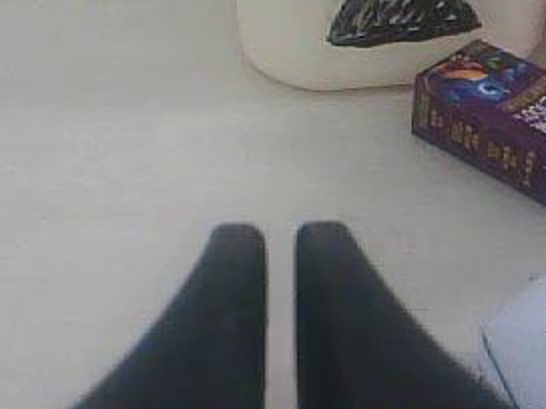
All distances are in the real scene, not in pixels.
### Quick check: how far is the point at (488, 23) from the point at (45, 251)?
22.6 cm

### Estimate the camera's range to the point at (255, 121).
46.6 cm

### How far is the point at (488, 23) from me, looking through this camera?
46.0 cm

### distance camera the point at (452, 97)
42.0 cm

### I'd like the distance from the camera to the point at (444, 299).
37.2 cm

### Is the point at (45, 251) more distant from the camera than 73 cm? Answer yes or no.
No

